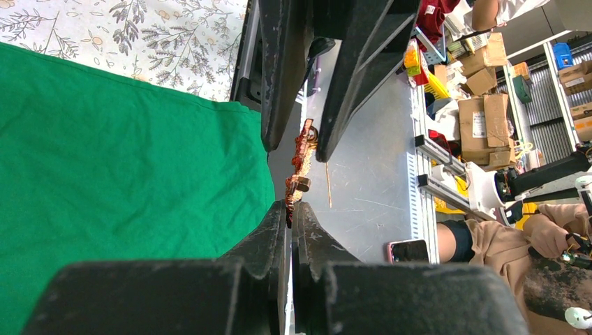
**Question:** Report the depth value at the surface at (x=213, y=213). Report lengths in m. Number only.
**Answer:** 0.374

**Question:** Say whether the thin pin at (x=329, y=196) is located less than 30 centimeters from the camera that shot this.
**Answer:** no

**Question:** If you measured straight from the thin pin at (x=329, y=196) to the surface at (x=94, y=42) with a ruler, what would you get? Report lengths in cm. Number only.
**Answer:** 38.7

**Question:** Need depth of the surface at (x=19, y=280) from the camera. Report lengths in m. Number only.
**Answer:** 0.248

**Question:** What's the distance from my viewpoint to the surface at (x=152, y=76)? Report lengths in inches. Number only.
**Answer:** 14.5

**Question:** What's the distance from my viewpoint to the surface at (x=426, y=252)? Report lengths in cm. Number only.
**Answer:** 65.0

